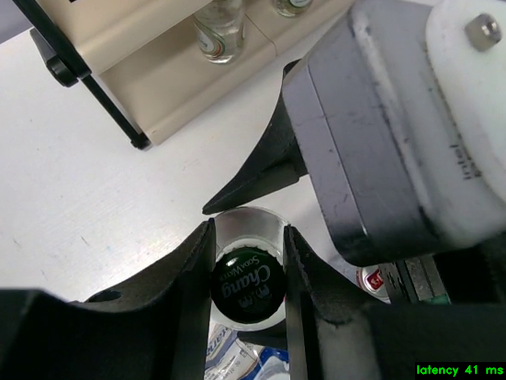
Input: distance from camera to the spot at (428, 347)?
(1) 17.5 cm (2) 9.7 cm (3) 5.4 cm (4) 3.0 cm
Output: (4) 3.0 cm
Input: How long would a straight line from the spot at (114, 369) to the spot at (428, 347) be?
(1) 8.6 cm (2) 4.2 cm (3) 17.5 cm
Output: (2) 4.2 cm
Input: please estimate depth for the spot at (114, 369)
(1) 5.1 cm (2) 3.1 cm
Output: (1) 5.1 cm
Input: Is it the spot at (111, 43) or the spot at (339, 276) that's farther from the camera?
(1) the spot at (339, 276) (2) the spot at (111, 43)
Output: (2) the spot at (111, 43)
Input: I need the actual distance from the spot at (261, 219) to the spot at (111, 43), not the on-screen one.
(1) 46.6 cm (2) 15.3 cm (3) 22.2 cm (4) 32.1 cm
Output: (3) 22.2 cm
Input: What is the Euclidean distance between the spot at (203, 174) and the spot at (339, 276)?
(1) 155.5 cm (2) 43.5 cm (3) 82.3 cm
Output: (2) 43.5 cm
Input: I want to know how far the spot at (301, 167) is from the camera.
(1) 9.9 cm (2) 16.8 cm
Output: (2) 16.8 cm
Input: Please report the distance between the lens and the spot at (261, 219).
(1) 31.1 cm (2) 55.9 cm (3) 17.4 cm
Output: (3) 17.4 cm
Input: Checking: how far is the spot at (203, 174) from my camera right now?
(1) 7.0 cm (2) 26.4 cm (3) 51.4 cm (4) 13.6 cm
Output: (3) 51.4 cm
